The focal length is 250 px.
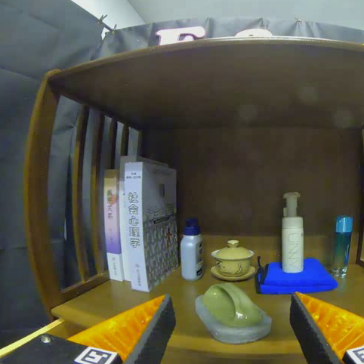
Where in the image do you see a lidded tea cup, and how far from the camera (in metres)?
(233, 259), 0.413 metres

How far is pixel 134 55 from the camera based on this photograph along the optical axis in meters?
0.260

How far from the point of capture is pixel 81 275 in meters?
0.368

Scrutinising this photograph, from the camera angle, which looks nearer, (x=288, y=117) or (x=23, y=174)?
(x=288, y=117)

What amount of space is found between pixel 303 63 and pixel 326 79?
5.4 centimetres

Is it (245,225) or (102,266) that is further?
(245,225)

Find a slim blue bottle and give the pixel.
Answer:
(342,244)

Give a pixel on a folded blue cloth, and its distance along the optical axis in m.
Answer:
[296,278], 0.366 m

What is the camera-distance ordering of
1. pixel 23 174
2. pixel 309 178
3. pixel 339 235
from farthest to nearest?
1. pixel 23 174
2. pixel 309 178
3. pixel 339 235

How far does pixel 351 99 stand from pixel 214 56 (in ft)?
0.790

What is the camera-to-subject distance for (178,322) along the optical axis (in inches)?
11.08

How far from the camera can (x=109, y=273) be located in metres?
0.437

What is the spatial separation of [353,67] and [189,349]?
0.432 metres

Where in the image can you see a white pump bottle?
[292, 236]

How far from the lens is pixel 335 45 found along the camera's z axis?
0.621 feet

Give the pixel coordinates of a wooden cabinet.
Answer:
[41, 214]

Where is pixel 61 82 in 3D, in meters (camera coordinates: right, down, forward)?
(-0.185, -0.166, 0.306)

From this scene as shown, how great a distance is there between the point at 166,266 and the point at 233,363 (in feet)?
0.944

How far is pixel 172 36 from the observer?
1206mm

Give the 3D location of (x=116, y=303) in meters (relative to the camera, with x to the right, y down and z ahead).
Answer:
(-0.114, 0.214, 0.338)

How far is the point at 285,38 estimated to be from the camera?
8.12 inches

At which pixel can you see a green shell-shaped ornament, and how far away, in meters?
[231, 304], 0.262 meters

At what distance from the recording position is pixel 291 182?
50.7 cm
